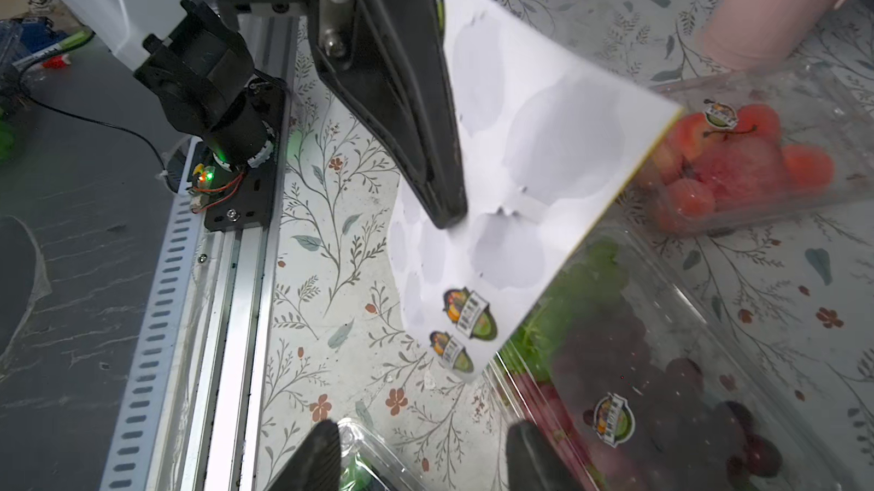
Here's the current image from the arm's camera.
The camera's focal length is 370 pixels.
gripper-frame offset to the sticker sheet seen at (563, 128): Right by 0.9 inches, then up by 2.9 inches, then forward by 0.1 inches
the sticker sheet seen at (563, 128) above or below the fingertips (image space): Above
